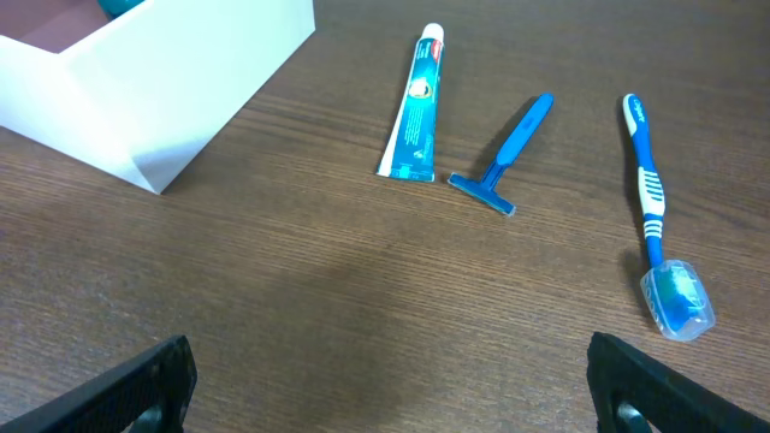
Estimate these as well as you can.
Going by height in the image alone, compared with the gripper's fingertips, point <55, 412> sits lower.
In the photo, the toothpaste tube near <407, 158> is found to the right of the gripper.
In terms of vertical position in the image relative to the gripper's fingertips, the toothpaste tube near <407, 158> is further up.
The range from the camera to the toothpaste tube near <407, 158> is 242 mm.
